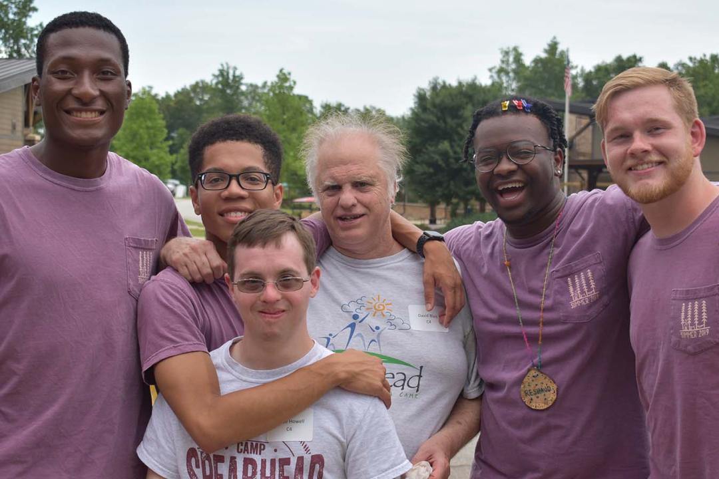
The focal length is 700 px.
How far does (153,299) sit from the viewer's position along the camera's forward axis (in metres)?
2.81

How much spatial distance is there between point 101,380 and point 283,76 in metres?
34.9

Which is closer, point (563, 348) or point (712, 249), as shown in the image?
point (712, 249)

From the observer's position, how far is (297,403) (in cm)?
255

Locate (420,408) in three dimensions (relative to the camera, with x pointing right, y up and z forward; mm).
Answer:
(284, -786, 3264)

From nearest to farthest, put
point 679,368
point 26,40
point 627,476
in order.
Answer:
point 679,368, point 627,476, point 26,40

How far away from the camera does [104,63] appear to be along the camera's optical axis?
9.80 feet

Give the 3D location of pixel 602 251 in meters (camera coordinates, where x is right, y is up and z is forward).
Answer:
(1.10, -0.06, 3.18)

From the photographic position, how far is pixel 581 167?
35.0 m

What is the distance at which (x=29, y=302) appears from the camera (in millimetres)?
2674

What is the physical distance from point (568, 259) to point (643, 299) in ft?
1.61

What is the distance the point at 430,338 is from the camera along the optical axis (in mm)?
3355

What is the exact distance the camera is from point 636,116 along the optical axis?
113 inches

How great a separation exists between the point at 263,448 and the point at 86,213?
1208mm

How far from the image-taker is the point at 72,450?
2.72 m

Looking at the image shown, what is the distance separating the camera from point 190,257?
301 centimetres

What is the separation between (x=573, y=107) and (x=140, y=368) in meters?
35.8

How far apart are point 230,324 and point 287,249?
585 mm

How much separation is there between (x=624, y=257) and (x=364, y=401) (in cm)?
140

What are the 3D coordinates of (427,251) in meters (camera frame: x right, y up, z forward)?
(0.34, -0.06, 3.51)

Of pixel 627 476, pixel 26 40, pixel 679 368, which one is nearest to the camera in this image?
pixel 679 368

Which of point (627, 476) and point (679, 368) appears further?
point (627, 476)
